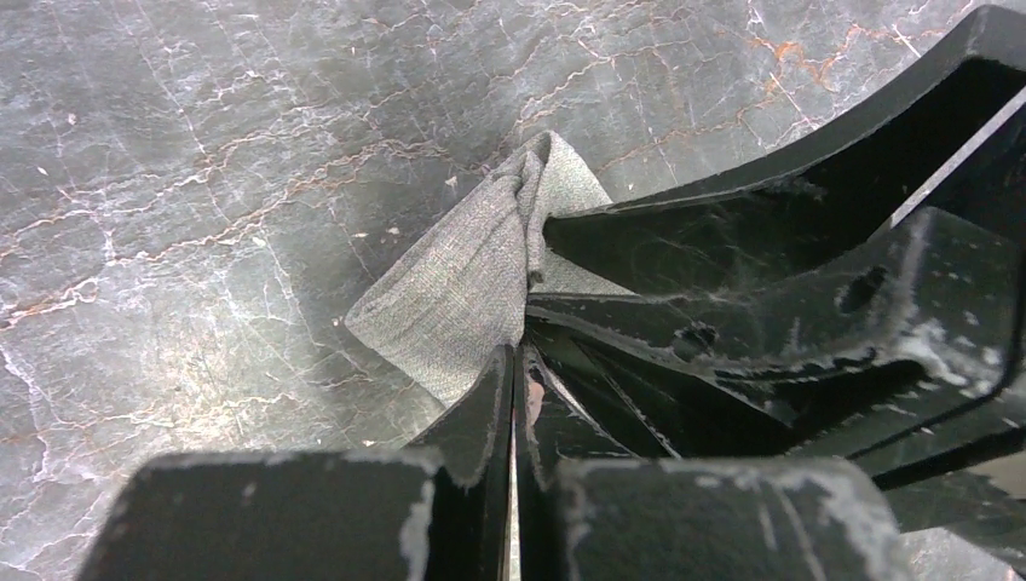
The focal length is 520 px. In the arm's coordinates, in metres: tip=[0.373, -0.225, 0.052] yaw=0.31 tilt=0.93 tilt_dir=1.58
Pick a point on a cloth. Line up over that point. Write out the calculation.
Cloth: at (439, 311)
Where the gripper would land: (473, 343)
Gap right in the image ≈ -0.019 m
Gap up in the image ≈ 0.013 m
Image right, in the arm's axes = (cos(yaw), sin(yaw)) = (cos(0.31), sin(0.31)) = (0.952, 0.305)
Image up, in the arm's axes = (-sin(yaw), cos(yaw)) = (-0.305, 0.952)
Move = gap right × image right + gap up × image up = -0.019 × (0.952, 0.305) + 0.013 × (-0.305, 0.952) = (-0.022, 0.007) m
Goal = tip + move = (0.373, -0.225) + (-0.022, 0.007) = (0.351, -0.218) m
Length of the move = √((-0.022)² + 0.007²) = 0.023 m
Lined up before moving (within 0.02 m)? 0.023 ≥ 0.02, so no
